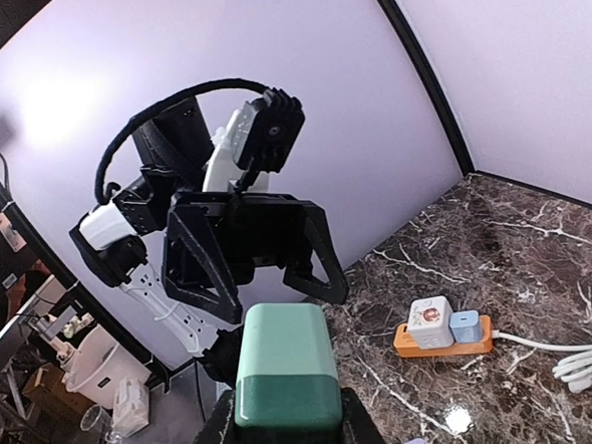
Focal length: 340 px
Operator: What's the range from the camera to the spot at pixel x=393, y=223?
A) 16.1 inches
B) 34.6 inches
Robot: B) 34.6 inches
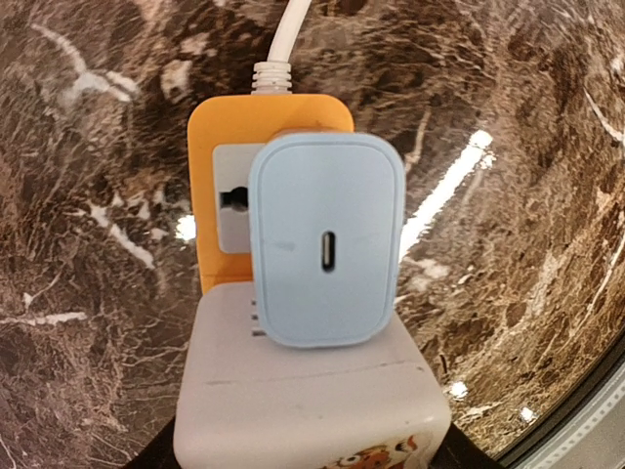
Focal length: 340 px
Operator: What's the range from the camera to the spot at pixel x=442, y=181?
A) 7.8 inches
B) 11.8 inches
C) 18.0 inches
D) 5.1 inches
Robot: D) 5.1 inches
